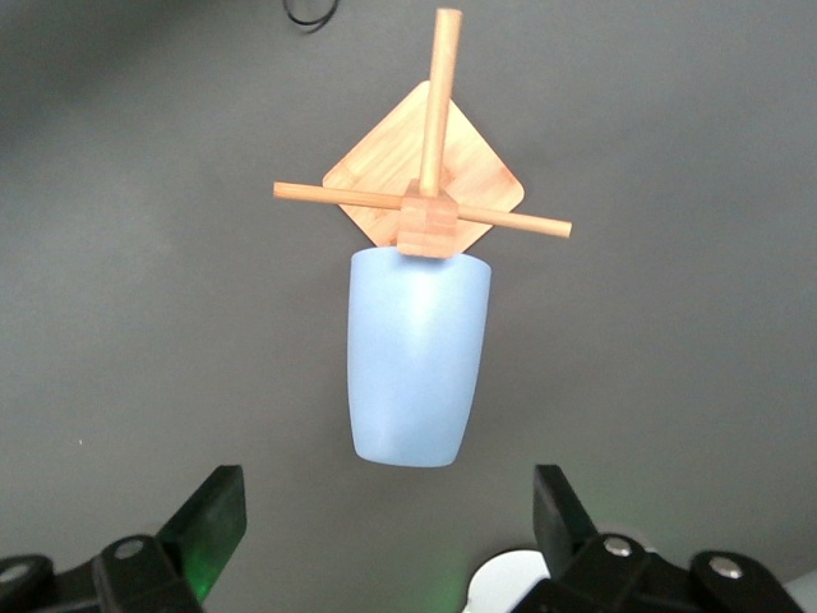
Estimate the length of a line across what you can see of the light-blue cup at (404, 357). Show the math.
Real size ≈ 7.0 cm
Edges: (347, 352), (478, 364)
Size in pixels = √((478 - 347)² + (364 - 352)²) = 132 px
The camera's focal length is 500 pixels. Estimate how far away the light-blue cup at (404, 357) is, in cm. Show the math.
Distance = focal length · real size / size in pixels = 500 · 7.0 / 132 = 26.5 cm
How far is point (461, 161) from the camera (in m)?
0.528
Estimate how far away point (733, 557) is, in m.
0.099
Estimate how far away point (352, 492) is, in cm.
64.8
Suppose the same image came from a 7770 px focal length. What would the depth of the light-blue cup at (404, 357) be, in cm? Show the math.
Distance = focal length · real size / size in pixels = 7770 · 7.0 / 132 = 412.0 cm
